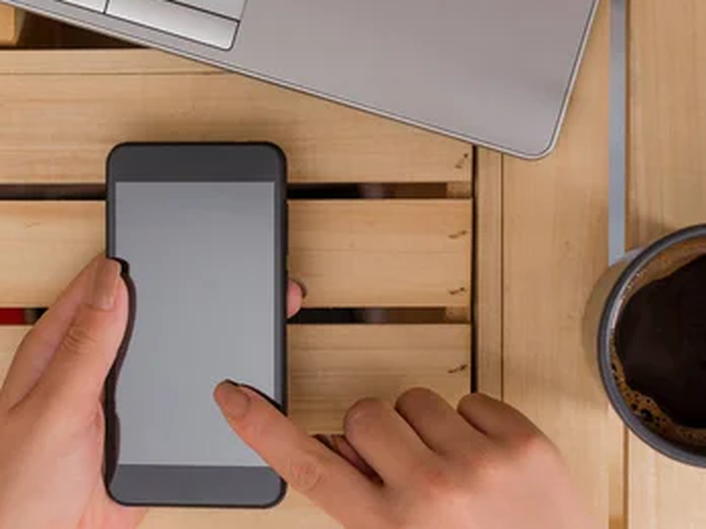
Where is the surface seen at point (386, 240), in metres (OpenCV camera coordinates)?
(0.02, -0.01, 0.56)

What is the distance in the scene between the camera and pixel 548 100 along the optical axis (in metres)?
0.51

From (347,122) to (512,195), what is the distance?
101 millimetres

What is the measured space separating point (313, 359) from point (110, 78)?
20 centimetres

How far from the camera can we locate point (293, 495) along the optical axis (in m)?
0.56

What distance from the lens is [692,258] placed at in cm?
49

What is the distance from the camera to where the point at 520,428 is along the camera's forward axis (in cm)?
50

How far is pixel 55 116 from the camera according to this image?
1.80ft

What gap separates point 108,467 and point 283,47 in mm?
251

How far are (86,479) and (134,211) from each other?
0.16 meters

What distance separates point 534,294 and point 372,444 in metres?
0.13

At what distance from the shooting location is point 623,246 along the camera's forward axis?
56cm

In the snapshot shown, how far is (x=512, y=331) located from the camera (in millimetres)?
557

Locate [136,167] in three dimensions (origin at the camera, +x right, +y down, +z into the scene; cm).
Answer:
(-12, -5, 54)

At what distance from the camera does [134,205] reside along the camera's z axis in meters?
0.54

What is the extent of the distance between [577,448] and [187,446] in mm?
217

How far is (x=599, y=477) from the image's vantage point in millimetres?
557

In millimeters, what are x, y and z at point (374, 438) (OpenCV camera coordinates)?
(10, 88, 494)
